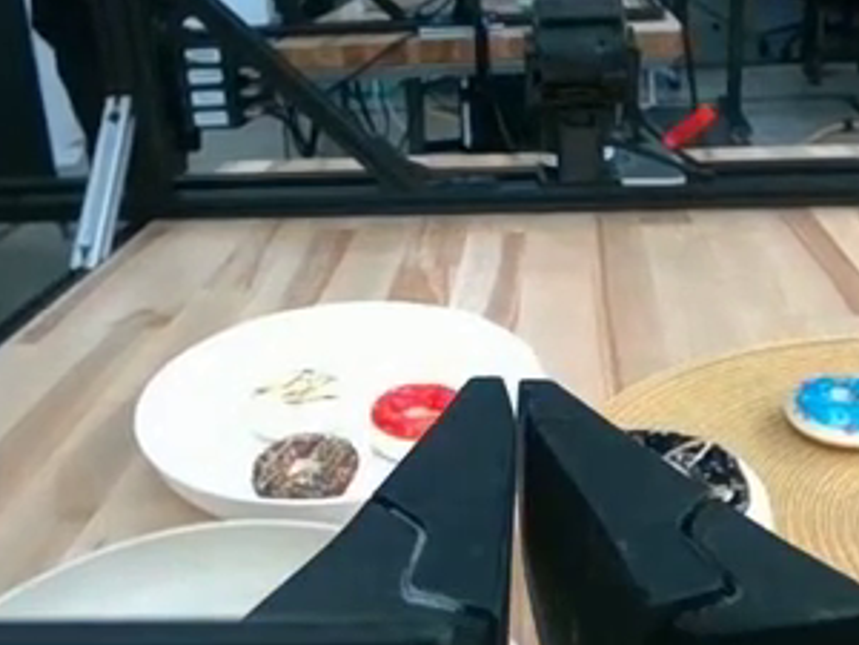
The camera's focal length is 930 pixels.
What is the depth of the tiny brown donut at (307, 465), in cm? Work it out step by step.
True span: about 4.3 cm
Edges: (256, 465), (356, 465)
Span in pixels = 356 - 256 = 100 px
Depth = focal length * true span / span in pixels = 930 * 4.3 / 100 = 40.0 cm
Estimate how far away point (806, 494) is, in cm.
38.4
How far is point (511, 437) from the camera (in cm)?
8.8
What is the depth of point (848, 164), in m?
0.78
